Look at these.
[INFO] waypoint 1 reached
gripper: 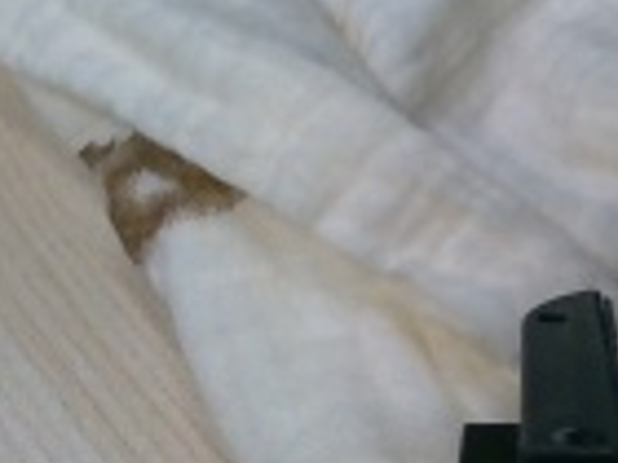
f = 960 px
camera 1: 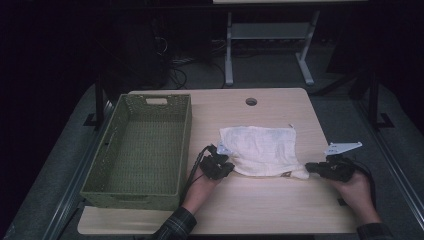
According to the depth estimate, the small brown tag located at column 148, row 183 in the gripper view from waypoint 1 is 127 millimeters from the camera.
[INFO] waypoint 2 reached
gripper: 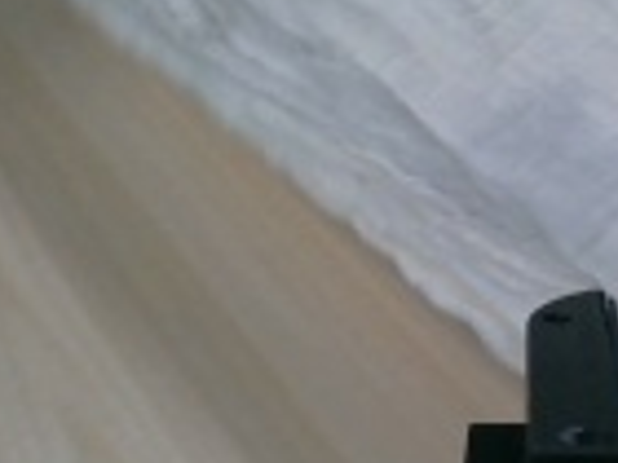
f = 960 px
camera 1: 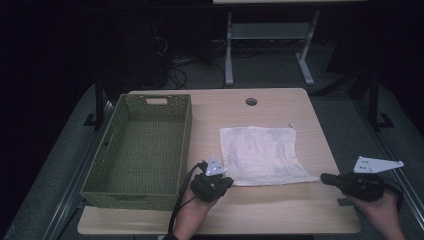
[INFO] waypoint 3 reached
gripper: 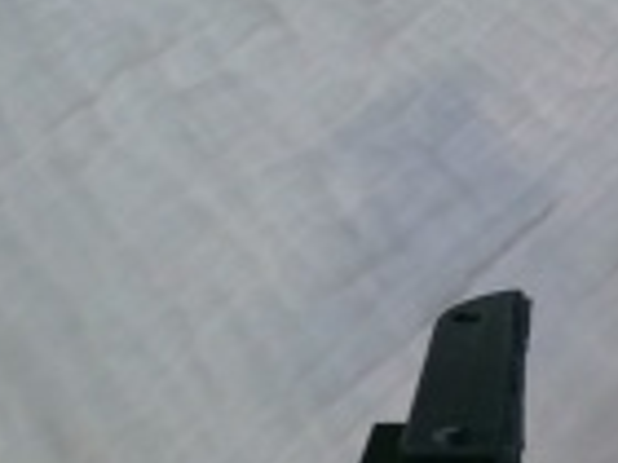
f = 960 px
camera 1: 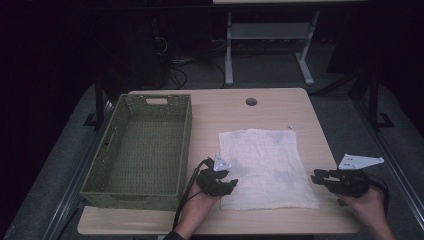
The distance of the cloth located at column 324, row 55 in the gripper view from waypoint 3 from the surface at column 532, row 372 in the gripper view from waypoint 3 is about 96 millimeters.
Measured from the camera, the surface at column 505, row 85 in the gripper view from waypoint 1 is 145 millimeters away.
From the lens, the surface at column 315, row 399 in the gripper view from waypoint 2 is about 202 millimeters away.
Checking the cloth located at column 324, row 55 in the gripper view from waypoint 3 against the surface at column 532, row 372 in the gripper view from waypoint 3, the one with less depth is the surface at column 532, row 372 in the gripper view from waypoint 3.
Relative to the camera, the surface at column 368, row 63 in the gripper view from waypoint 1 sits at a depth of 135 millimeters.
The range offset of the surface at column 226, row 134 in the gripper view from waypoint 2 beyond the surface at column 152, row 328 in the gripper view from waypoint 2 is 37 millimeters.
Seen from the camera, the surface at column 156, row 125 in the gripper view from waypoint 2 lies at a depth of 273 millimeters.
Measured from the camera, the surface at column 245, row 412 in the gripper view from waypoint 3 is 173 millimeters away.
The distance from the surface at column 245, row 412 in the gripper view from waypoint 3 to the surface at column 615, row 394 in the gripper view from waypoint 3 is 65 millimeters.
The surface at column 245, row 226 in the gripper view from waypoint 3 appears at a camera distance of 199 millimeters.
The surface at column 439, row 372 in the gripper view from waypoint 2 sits 197 millimeters from the camera.
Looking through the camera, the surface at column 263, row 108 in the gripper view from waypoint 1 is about 119 millimeters away.
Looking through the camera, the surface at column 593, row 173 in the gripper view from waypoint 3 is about 186 millimeters away.
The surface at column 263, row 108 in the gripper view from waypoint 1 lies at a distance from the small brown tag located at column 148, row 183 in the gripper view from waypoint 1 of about 18 millimeters.
